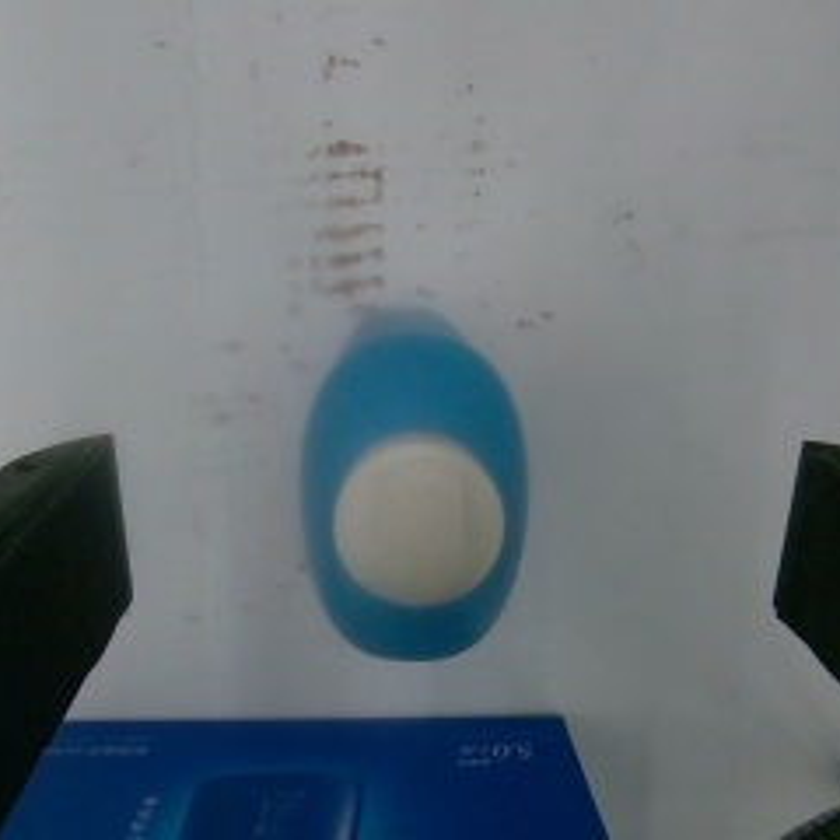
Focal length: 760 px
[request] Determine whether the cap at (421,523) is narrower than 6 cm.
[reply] Yep
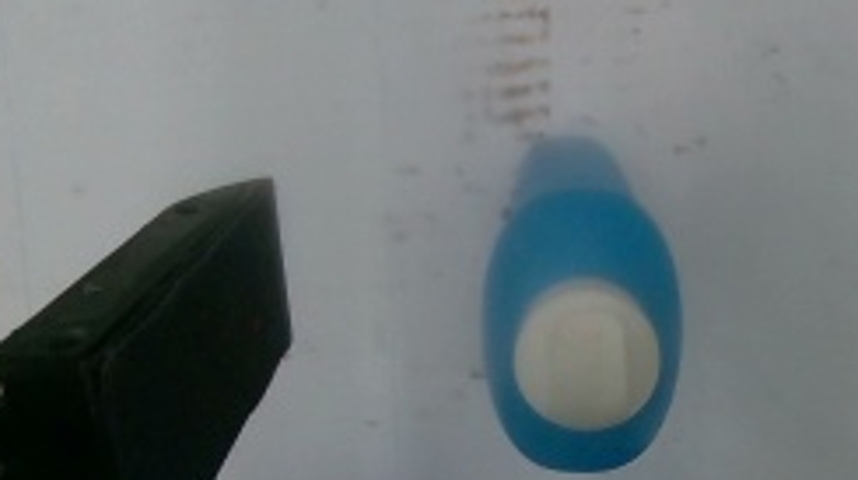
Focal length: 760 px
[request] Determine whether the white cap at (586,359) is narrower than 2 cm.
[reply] Nope
